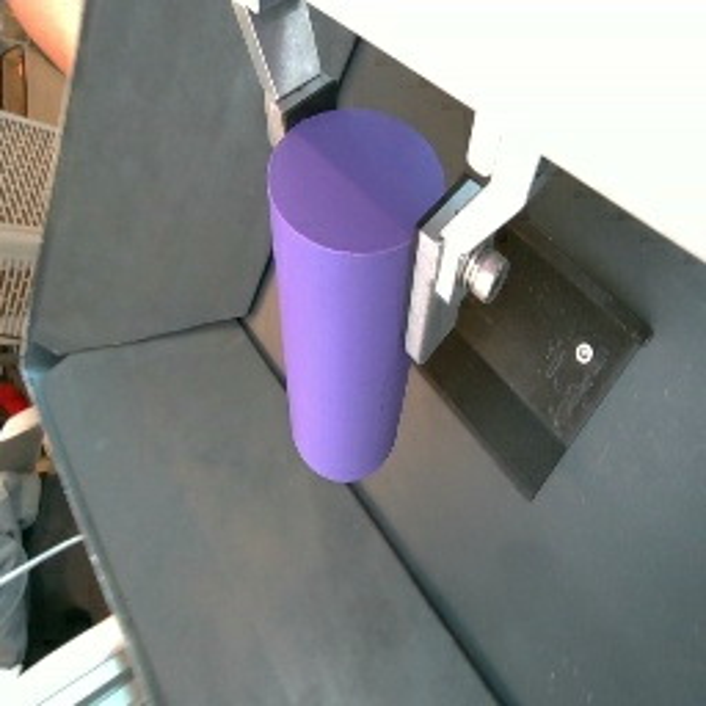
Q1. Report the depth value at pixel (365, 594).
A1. 35.9 cm

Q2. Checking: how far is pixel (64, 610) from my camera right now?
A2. 106.0 cm

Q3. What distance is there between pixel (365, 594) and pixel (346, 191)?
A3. 30.4 cm

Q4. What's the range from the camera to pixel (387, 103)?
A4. 36.3 cm

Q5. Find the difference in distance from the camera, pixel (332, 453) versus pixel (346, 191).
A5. 5.2 cm

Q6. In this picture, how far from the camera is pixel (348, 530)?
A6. 38.0 cm

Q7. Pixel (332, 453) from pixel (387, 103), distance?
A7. 27.3 cm

